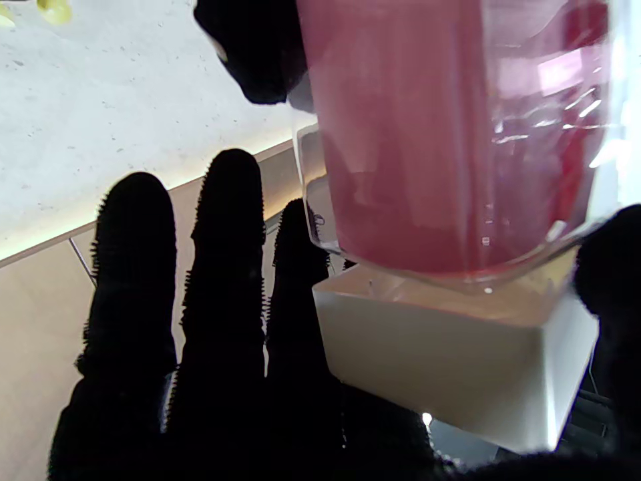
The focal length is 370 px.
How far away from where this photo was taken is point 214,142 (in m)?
0.650

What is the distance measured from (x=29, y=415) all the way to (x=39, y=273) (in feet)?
0.597

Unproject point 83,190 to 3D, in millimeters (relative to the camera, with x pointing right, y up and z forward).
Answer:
(-330, 69, 490)

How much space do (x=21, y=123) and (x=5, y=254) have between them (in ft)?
0.549

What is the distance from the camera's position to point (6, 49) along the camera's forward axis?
0.433 meters

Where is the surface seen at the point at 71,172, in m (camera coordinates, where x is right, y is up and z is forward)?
(-0.341, 0.093, 0.480)

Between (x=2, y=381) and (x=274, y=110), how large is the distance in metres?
0.633

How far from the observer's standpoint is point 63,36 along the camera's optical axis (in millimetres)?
481

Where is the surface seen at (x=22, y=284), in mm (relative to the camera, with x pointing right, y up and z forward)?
(-379, -57, 440)

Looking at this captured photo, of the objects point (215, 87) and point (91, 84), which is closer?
point (91, 84)

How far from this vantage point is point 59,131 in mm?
471

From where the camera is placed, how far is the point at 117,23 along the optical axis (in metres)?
0.537

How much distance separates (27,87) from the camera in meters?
0.446

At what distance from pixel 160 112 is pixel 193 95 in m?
0.074

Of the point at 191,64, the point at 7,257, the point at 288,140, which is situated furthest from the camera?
the point at 288,140

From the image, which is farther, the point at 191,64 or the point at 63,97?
the point at 191,64

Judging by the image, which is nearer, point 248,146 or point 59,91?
point 59,91

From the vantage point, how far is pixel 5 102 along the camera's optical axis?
1.409 ft

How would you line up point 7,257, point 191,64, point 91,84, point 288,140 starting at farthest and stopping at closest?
point 288,140 → point 191,64 → point 91,84 → point 7,257

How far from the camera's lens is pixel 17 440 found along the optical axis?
1.429ft

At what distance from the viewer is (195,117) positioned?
626 millimetres

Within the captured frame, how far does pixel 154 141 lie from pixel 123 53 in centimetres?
13.7

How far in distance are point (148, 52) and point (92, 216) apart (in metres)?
0.282
